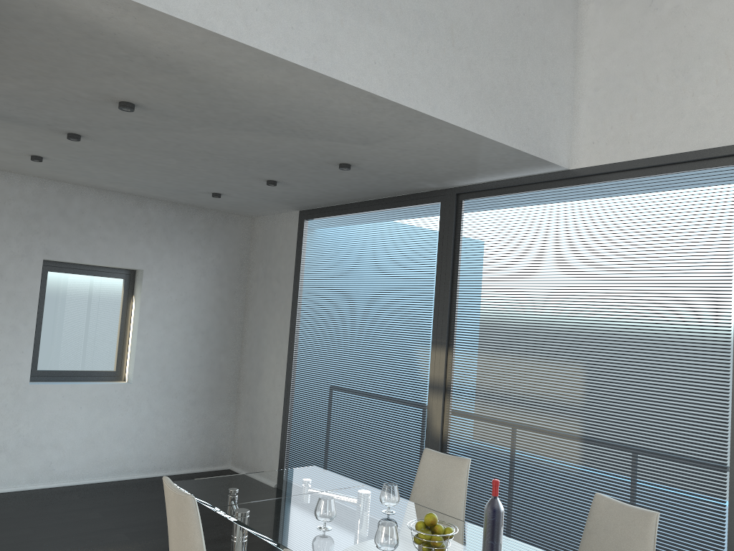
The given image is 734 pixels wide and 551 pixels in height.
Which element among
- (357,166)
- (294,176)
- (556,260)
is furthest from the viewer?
(294,176)

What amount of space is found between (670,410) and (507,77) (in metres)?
2.03

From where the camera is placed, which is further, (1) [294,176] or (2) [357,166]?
(1) [294,176]

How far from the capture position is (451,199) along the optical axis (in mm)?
4760

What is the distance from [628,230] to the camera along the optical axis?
3.71 m

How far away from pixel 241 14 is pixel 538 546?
3.41 m

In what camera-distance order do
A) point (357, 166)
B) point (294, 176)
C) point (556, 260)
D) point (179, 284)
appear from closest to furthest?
point (556, 260)
point (357, 166)
point (294, 176)
point (179, 284)

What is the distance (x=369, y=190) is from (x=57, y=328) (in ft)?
10.5

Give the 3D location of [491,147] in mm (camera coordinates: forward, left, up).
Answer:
(3660, -716, 737)

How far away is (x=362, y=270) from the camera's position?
216 inches

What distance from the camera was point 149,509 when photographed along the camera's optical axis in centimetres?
519

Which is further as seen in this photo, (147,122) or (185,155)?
(185,155)

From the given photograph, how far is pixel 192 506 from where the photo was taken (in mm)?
2339

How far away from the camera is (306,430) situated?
5.85m

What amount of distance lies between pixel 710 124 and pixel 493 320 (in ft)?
5.82

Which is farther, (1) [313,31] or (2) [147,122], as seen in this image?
(2) [147,122]

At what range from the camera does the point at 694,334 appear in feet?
11.1

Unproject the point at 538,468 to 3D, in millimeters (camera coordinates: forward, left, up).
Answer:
(3966, -1071, -1205)

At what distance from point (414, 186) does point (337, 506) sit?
2.54m

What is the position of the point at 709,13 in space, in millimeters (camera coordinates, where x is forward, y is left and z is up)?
(3455, -1864, 1424)

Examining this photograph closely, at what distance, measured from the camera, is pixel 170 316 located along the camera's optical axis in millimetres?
6356

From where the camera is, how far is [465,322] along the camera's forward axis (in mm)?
4524

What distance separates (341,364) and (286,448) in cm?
114
